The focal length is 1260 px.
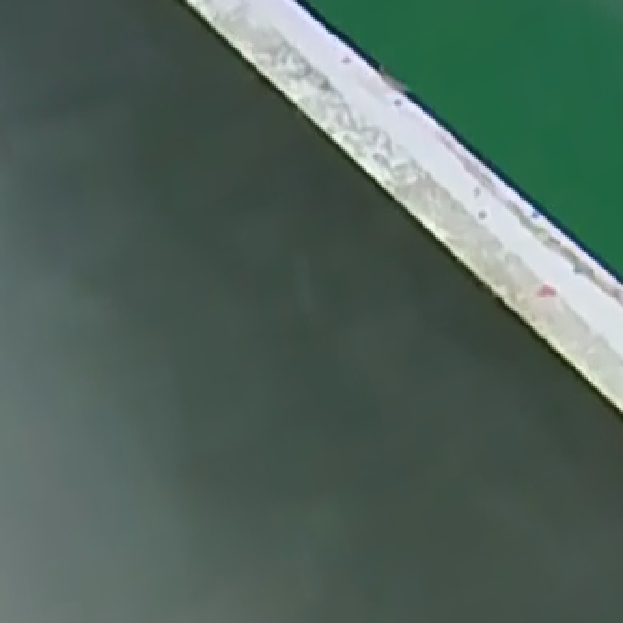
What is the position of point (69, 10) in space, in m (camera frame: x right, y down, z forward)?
(-0.092, -0.115, 0.472)

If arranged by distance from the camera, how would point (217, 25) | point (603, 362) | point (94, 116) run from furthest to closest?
point (217, 25)
point (94, 116)
point (603, 362)

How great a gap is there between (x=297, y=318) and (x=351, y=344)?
0.71 inches

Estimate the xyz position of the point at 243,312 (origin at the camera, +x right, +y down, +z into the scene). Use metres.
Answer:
(-0.020, 0.000, 0.372)

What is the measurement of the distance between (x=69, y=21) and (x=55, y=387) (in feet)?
0.573

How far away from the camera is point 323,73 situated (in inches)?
18.19

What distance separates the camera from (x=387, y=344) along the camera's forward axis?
0.373 m

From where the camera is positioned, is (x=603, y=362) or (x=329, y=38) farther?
(x=329, y=38)

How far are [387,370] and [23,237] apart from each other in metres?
0.119

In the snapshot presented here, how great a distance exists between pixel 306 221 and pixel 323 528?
113 millimetres

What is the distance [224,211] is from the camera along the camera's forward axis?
0.400 m

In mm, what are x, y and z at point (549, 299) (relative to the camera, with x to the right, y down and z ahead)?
(73, -4, 387)

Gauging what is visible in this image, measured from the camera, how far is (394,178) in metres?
0.424

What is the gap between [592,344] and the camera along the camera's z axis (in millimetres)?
375

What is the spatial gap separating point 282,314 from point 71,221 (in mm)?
75

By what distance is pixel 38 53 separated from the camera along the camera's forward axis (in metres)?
0.450

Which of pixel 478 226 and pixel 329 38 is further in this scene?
pixel 329 38

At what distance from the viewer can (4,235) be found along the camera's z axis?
38.7cm

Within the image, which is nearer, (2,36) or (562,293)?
(562,293)

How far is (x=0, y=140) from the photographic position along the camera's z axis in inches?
16.46

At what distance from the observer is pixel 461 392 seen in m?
0.360

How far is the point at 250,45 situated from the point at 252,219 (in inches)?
3.85

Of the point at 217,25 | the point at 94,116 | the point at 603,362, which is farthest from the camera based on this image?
the point at 217,25
